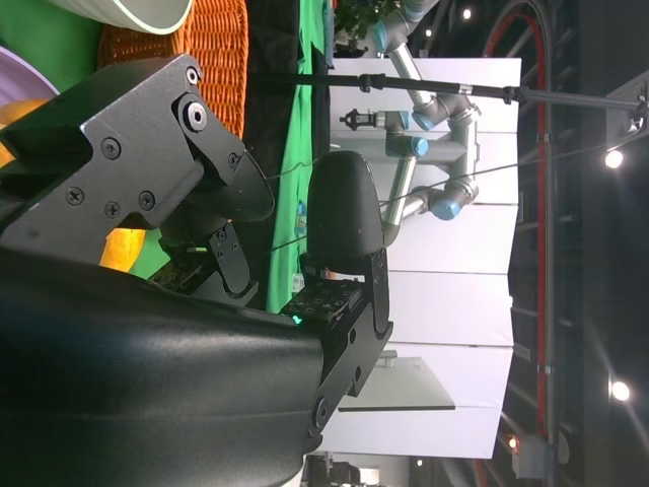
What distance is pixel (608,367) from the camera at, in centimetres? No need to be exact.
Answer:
about 318 centimetres
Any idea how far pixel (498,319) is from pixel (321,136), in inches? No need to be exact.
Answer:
about 55 inches
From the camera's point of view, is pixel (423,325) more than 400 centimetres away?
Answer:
no
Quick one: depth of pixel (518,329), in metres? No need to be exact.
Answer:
about 4.57 metres
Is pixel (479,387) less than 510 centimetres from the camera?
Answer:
yes
